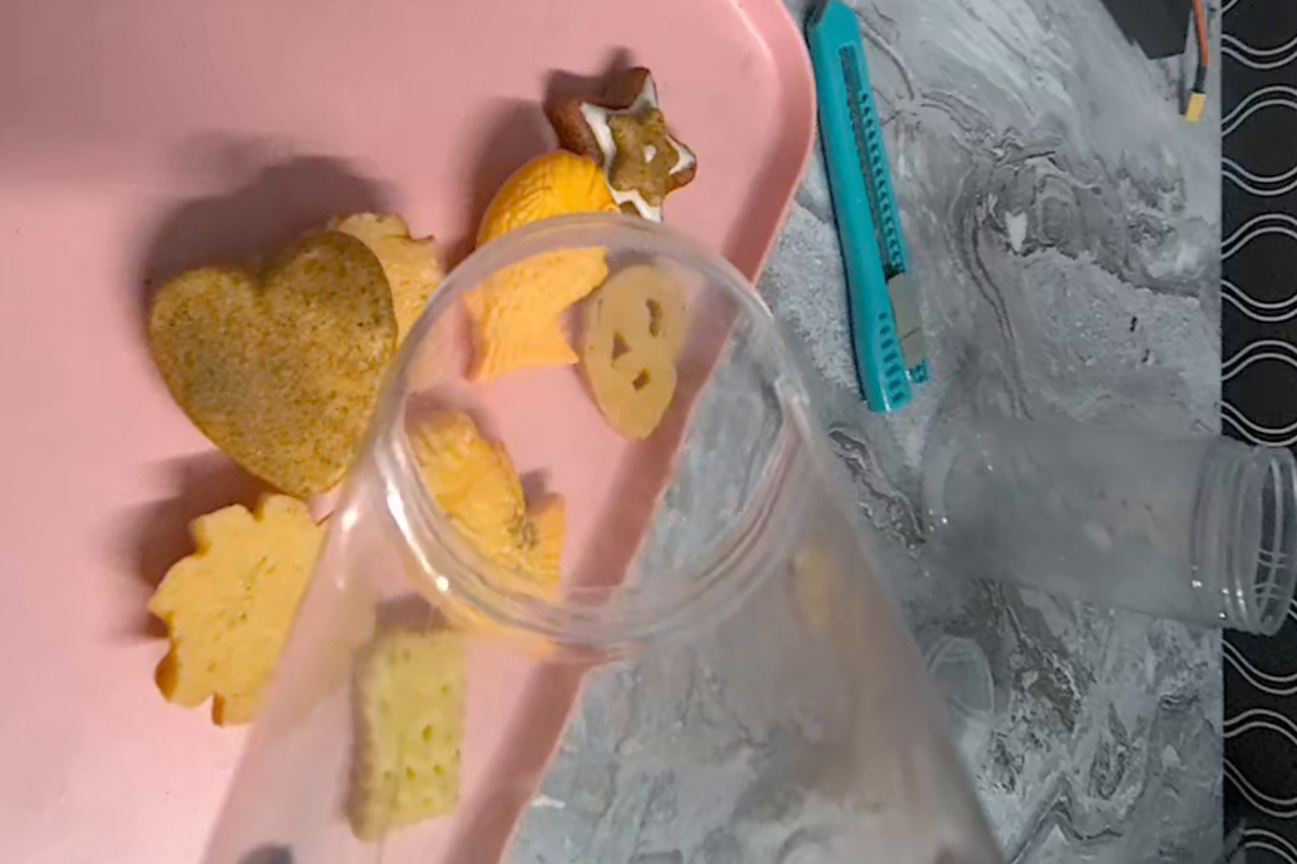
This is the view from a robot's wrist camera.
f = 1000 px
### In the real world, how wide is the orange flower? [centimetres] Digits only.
2.7

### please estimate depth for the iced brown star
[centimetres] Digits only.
27.2

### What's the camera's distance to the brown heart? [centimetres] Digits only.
20.3

